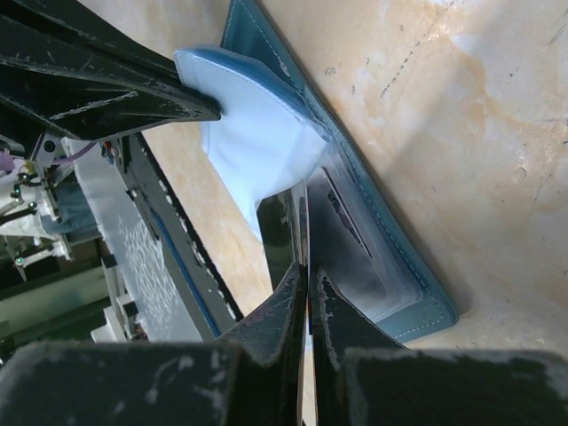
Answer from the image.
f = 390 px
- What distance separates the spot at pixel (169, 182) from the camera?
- Along the camera's viewing axis, the spot at pixel (169, 182) is 36cm out.
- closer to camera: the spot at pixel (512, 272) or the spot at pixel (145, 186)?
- Looking at the spot at pixel (512, 272) and the spot at pixel (145, 186), the camera sits closer to the spot at pixel (512, 272).
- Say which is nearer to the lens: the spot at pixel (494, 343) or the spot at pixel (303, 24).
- Comparing the spot at pixel (494, 343) and the spot at pixel (303, 24), the smaller distance from the camera belongs to the spot at pixel (494, 343).
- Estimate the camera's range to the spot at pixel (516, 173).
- The distance between the lens and the spot at pixel (516, 173) is 9cm.
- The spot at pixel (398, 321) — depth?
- The spot at pixel (398, 321) appears at a camera distance of 14cm.
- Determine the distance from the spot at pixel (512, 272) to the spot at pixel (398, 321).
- The estimated distance from the spot at pixel (398, 321) to the spot at pixel (512, 272) is 5cm.
